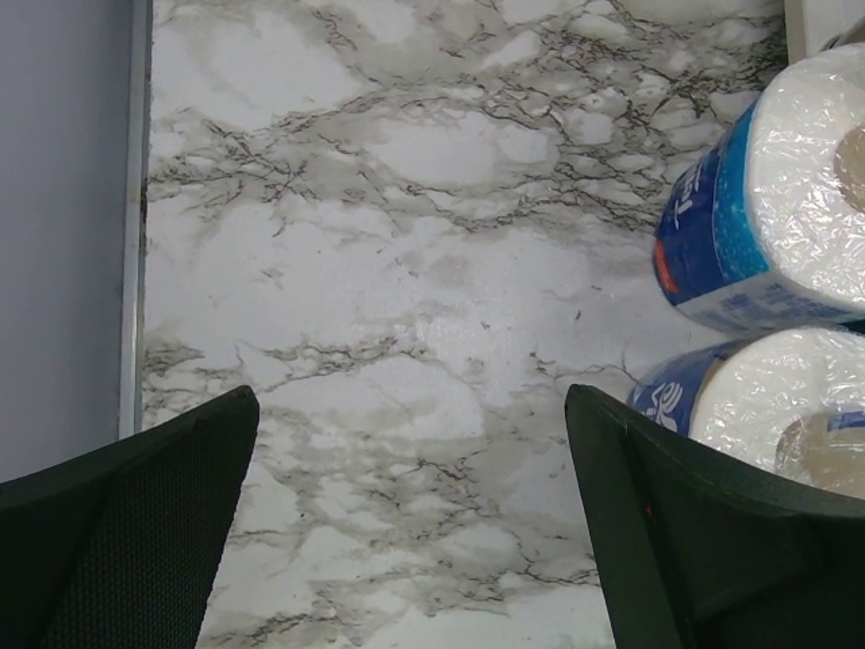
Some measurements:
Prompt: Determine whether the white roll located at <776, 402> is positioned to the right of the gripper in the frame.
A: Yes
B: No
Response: A: Yes

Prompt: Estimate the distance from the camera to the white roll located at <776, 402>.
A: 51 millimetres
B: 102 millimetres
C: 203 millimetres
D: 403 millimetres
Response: C: 203 millimetres

